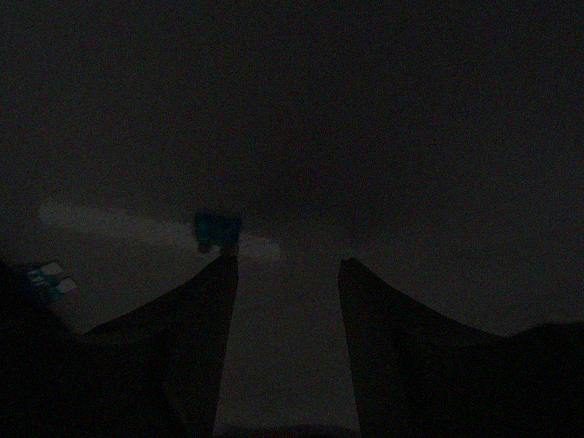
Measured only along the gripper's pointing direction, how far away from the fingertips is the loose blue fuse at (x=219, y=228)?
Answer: 1.0 centimetres
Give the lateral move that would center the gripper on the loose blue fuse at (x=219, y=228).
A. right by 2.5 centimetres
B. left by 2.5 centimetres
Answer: B.
